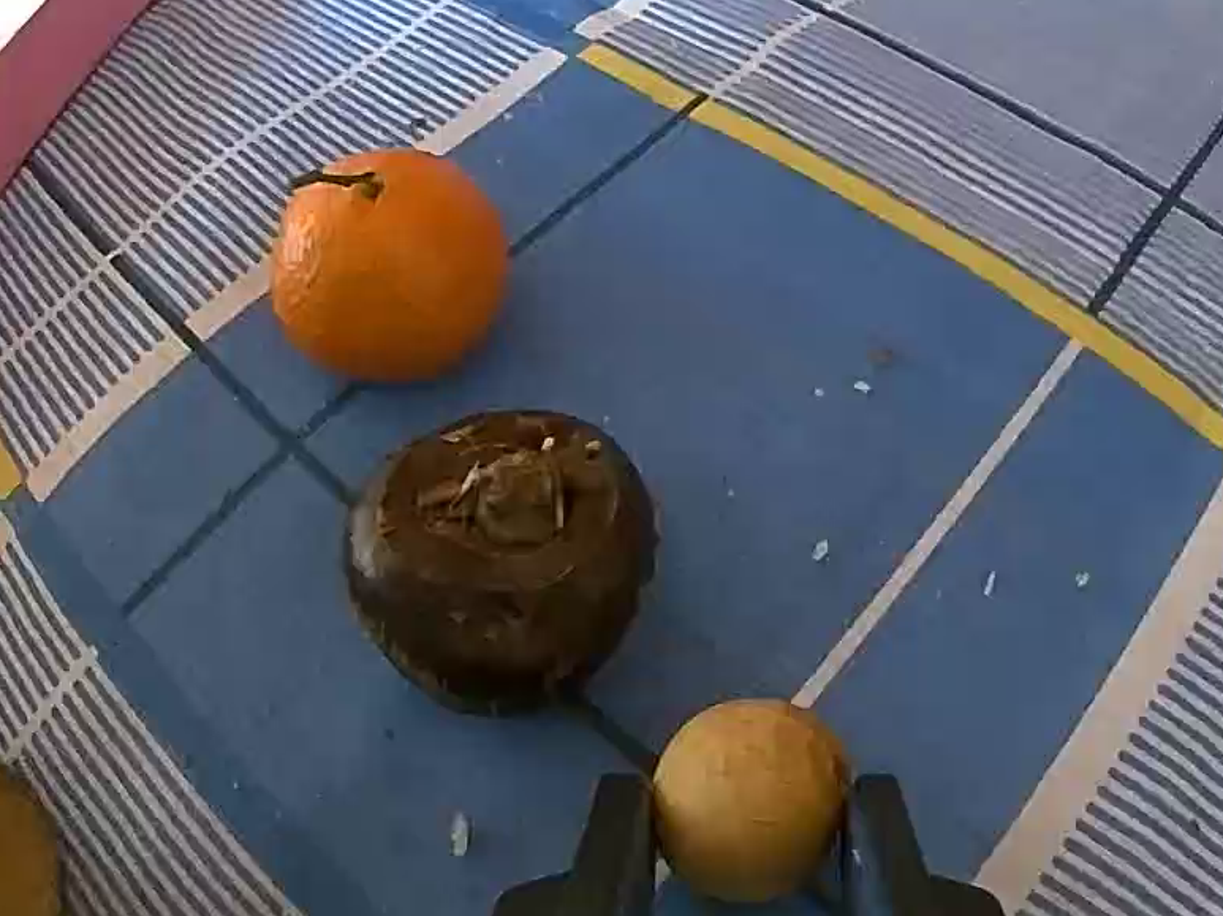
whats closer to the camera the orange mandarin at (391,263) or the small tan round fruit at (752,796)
The small tan round fruit, it seems.
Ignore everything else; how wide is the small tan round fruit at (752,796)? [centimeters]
2.4 centimeters
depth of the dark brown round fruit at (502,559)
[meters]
About 0.127 meters.
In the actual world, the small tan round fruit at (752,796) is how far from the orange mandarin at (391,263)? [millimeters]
They're about 98 millimeters apart.
